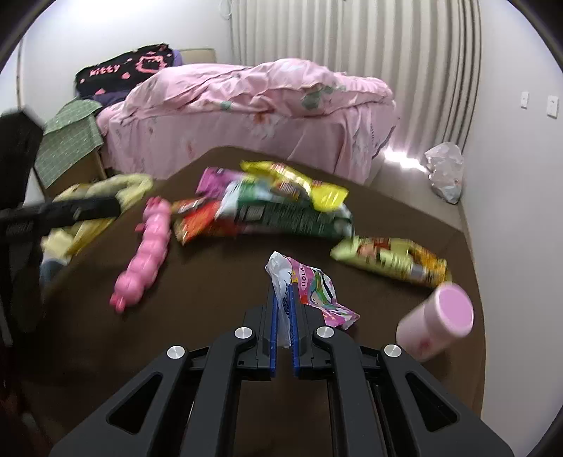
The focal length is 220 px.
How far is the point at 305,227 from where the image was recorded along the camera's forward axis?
0.255 meters

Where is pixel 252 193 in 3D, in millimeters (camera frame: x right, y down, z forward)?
(-32, -47, 232)

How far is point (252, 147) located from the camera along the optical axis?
511 mm

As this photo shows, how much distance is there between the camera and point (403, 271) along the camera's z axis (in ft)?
0.707

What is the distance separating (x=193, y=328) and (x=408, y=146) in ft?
7.358

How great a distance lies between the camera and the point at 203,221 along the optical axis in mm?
230

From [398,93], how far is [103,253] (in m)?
2.262

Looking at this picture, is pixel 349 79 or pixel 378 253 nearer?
pixel 378 253

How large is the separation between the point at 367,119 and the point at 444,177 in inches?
47.14

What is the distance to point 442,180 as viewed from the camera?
1.274 metres

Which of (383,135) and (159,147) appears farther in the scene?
(383,135)

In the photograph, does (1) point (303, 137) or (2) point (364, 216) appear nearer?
(2) point (364, 216)

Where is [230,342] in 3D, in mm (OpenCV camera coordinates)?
(-18, 37, 67)

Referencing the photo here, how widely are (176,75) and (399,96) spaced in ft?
6.249

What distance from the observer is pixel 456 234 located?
316 mm

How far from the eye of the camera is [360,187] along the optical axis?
1.220 feet

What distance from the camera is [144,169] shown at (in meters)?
0.943

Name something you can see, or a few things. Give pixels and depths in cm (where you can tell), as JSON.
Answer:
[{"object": "crumpled pink-and-white wrapper", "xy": [310, 288]}, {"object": "yellow-green wrapper", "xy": [391, 260], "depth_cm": 22.0}, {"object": "pink-lidded cup", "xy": [436, 320], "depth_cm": 13.0}, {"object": "brown table", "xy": [211, 309], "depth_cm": 18.5}]
